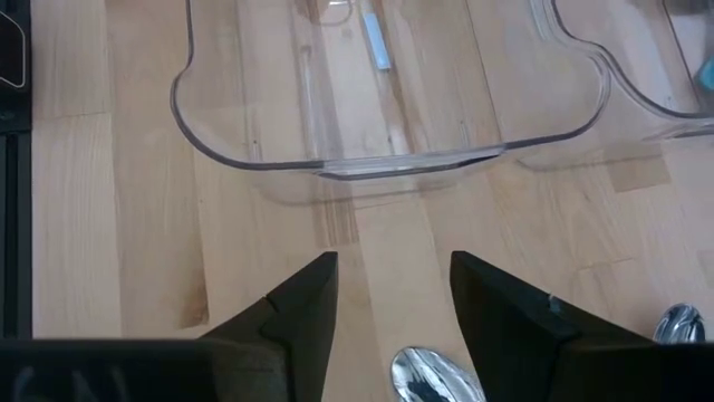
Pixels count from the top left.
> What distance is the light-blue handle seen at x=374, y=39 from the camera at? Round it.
Its depth is about 10 in.
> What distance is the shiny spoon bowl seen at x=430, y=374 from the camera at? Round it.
Its depth is about 8 in.
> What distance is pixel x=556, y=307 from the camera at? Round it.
Its depth is about 3 in.
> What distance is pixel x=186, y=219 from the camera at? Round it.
Its depth is about 8 in.
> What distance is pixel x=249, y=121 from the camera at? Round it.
Its depth is about 9 in.
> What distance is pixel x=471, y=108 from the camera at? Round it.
Its depth is about 10 in.
